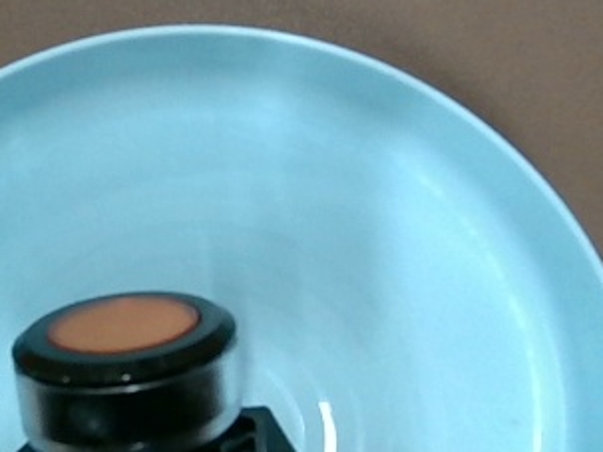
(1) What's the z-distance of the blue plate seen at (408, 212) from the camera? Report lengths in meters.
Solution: around 0.170 m
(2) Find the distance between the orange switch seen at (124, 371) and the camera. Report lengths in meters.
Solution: around 0.108 m
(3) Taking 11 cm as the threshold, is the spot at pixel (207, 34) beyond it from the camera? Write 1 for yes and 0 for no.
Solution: 1
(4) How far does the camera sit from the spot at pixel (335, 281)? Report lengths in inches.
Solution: around 6.8 in
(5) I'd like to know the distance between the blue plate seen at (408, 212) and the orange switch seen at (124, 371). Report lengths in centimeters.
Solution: around 8.2 cm
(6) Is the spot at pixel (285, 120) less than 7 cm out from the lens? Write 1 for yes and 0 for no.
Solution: 0
